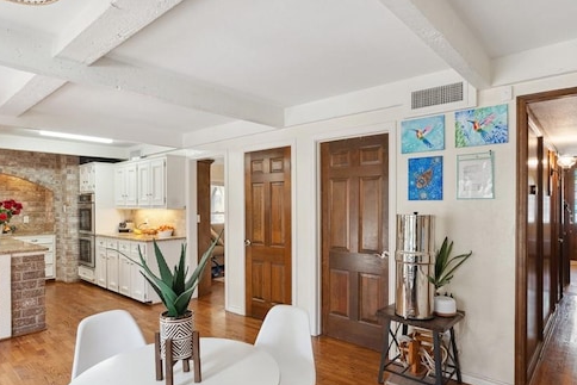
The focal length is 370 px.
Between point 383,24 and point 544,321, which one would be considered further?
point 544,321

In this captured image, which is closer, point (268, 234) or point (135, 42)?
point (135, 42)

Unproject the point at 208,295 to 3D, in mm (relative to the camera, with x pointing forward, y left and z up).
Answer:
(5657, 1240, -1588)

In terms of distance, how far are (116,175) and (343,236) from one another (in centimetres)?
462

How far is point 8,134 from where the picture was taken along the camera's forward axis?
570 centimetres

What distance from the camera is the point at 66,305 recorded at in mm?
5114

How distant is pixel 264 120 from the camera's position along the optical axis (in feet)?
12.6

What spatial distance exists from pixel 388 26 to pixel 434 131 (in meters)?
1.09

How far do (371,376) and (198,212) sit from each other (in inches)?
139

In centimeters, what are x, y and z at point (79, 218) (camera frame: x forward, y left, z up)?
(678, 383, -49)

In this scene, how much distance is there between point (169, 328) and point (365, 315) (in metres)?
2.39

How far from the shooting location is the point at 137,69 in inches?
110

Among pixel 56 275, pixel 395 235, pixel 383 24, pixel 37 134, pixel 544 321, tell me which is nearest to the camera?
pixel 383 24

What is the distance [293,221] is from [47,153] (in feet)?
16.4

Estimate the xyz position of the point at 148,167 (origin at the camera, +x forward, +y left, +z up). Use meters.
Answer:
(5.74, 2.16, 0.38)

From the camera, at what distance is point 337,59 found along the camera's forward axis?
2684 mm

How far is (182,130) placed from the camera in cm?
522

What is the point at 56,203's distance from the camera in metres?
6.89

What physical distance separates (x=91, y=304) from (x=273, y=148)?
11.4ft

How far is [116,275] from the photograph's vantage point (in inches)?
226

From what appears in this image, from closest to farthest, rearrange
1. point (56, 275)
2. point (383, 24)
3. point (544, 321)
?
point (383, 24)
point (544, 321)
point (56, 275)

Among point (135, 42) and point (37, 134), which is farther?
point (37, 134)

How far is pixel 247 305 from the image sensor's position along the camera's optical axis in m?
4.53
